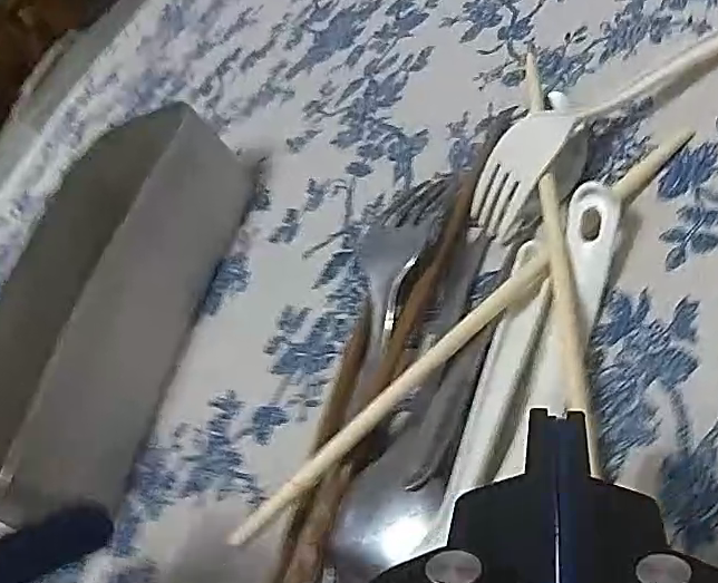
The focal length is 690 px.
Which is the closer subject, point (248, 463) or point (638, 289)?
point (638, 289)

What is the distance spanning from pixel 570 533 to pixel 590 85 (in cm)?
20.2

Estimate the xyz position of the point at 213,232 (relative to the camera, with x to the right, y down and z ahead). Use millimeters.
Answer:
(-69, -26, 315)

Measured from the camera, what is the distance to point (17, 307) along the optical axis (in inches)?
13.86

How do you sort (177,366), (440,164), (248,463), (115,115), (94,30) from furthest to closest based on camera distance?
(94,30), (115,115), (177,366), (440,164), (248,463)

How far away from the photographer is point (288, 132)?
0.35 m

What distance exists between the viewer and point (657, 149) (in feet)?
0.67

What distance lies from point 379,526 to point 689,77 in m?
0.18

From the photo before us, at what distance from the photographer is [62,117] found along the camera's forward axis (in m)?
0.71

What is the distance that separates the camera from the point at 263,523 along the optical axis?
0.22 meters

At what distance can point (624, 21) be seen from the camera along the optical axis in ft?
0.83

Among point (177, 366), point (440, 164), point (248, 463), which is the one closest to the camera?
point (248, 463)

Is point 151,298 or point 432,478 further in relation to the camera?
point 151,298

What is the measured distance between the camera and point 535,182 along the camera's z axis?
21.3cm

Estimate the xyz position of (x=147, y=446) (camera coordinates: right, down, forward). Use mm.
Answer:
(-93, 65, 280)

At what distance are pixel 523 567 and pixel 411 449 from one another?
0.10m

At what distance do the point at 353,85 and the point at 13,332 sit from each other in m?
0.23

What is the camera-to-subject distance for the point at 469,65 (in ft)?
0.97

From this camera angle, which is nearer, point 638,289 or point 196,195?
point 638,289

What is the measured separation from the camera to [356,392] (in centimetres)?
22.3

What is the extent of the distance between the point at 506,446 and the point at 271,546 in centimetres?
8.8

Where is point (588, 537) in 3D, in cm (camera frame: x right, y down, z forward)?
(2.9, 3.4, 8.4)

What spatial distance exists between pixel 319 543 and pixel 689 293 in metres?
0.13
